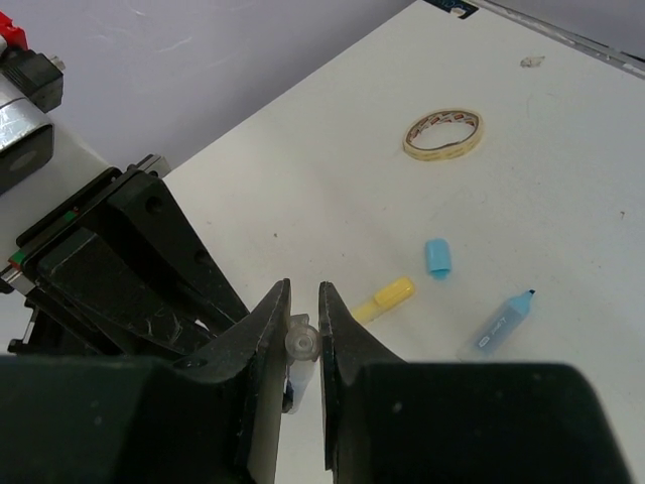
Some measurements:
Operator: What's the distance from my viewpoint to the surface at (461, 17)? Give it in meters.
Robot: The camera is 0.645 meters from the surface at (461, 17).
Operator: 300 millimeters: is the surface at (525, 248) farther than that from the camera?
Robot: Yep
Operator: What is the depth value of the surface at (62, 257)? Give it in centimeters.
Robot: The depth is 14.2 centimeters.
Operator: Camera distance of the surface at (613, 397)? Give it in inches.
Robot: About 13.7 inches.
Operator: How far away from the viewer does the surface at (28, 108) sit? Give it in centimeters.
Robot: 11.8 centimeters or so.
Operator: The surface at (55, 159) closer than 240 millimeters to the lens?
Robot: Yep
